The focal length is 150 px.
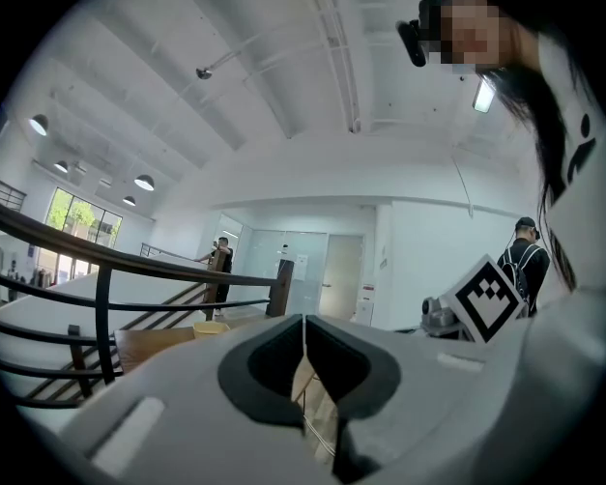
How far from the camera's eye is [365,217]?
351.8 cm

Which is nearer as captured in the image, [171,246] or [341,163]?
[341,163]

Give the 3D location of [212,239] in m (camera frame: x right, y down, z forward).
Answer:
(-2.104, -0.082, 3.098)

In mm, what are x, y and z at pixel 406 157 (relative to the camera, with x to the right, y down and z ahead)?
(1415, -1166, 1610)

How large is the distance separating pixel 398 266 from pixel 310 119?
2608 millimetres

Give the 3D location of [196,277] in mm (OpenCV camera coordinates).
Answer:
(-595, 197, 708)

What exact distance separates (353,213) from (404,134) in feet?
7.079

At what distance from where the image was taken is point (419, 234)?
4.538 ft

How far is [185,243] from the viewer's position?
286.6 centimetres

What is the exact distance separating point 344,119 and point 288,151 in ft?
3.440

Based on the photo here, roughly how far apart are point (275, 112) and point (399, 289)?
2.981 meters

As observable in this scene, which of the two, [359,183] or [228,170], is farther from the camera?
[228,170]

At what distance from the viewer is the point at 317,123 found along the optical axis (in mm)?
2130

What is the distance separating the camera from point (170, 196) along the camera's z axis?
11.862ft

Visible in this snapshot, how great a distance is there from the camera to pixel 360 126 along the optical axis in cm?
177.7

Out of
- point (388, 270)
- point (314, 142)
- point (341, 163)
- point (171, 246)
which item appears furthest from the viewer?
point (171, 246)

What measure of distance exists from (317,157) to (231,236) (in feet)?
10.013

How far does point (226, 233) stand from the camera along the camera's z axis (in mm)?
3708

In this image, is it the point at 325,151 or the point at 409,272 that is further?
the point at 325,151

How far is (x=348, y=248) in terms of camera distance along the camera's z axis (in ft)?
11.646

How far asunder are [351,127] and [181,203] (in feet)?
13.937

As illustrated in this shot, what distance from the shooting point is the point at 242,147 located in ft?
9.415

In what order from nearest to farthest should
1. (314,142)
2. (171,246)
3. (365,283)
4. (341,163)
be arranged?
(341,163), (314,142), (365,283), (171,246)
